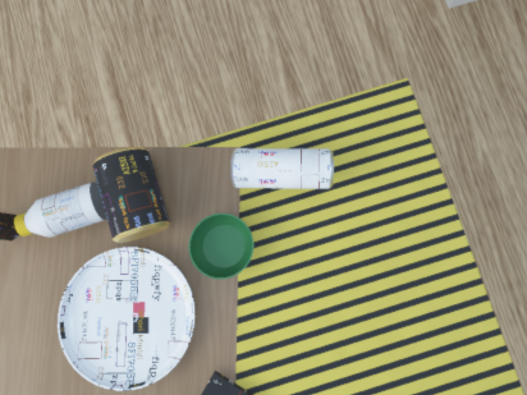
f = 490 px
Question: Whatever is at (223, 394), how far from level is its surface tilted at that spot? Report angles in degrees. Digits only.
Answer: 0

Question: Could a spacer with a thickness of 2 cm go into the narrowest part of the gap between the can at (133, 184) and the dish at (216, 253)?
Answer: Yes.

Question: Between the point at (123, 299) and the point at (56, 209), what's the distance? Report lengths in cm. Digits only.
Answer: 15

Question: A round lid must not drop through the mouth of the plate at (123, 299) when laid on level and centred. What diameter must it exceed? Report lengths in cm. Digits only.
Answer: 18

